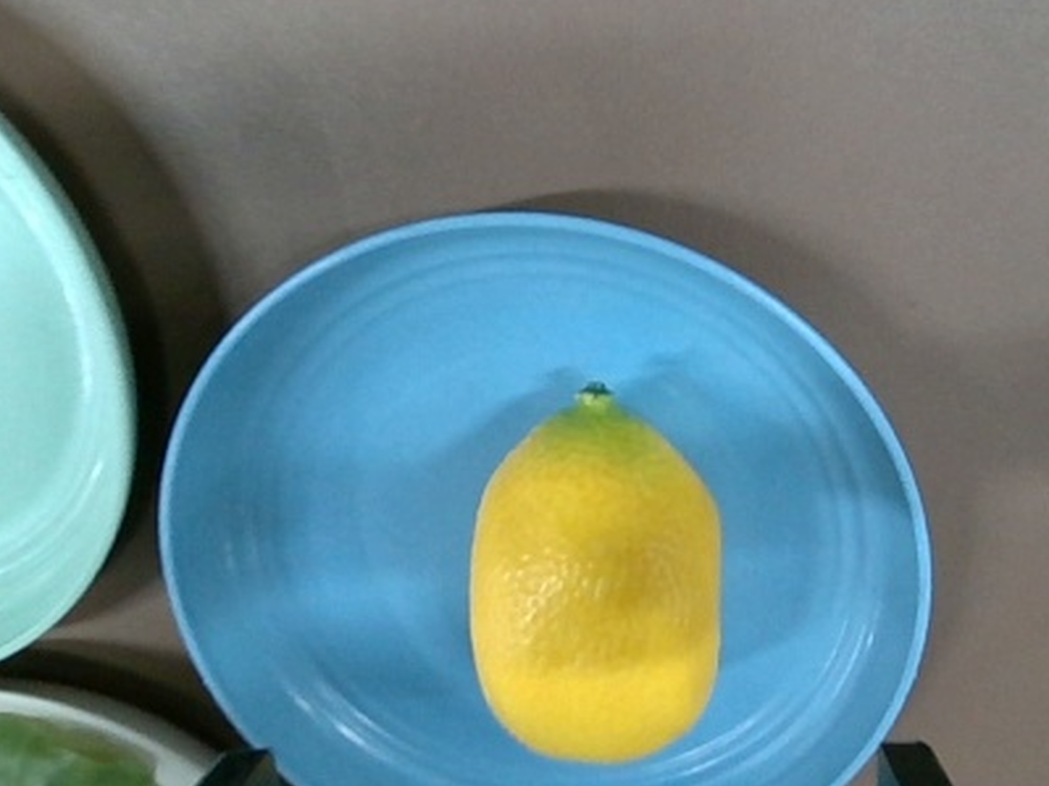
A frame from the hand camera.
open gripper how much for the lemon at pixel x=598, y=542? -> Approximately 5.6cm.
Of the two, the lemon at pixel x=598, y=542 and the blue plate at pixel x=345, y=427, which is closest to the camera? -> The lemon.
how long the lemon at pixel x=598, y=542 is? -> Approximately 8.8cm.
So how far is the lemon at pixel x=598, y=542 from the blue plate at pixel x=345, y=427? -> Approximately 8.8cm.
